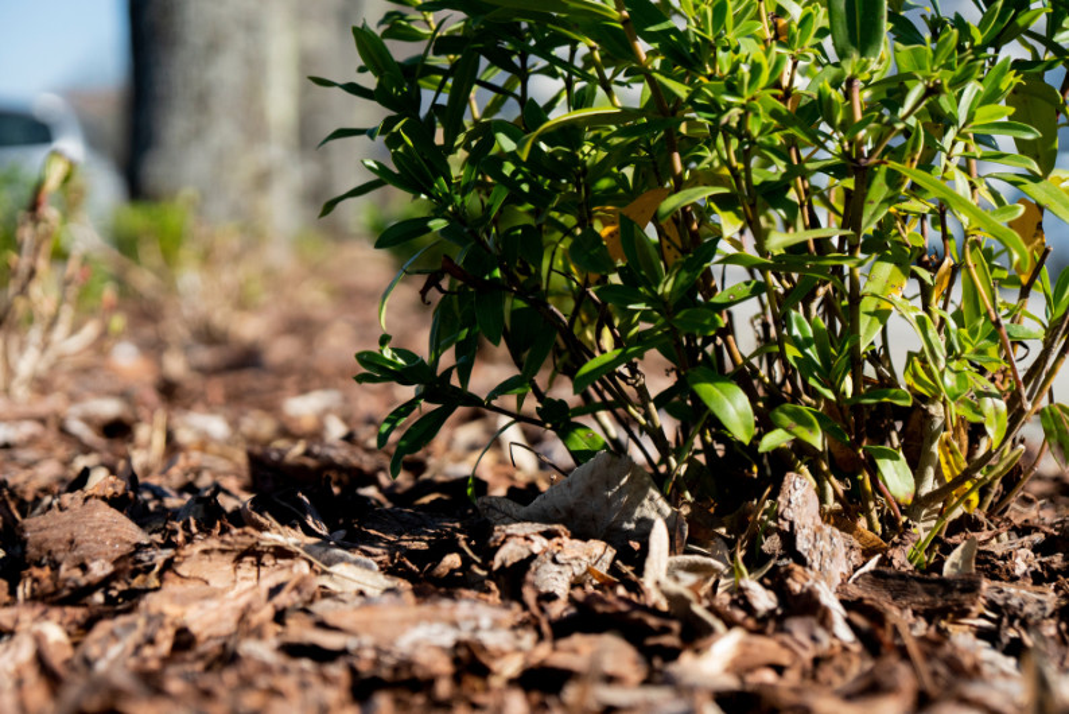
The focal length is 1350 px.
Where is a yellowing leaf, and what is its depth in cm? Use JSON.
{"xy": [955, 469], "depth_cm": 66.9}
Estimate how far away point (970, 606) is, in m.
0.61
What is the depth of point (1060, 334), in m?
0.61
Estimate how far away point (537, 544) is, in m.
0.64
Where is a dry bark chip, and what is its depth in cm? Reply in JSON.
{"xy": [595, 503], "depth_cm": 66.3}
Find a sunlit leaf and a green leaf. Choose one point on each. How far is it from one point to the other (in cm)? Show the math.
Sunlit leaf: pixel (723, 402), depth ~ 59.1 cm
Green leaf: pixel (974, 209), depth ~ 54.2 cm
Difference in the image plane ~ 12.3 cm
Depth difference = 59.1 - 54.2 = 4.9 cm
Straight-line distance = sqrt(difference in the image plane**2 + depth difference**2) = sqrt(12.3**2 + 4.9**2) = 13.2 cm
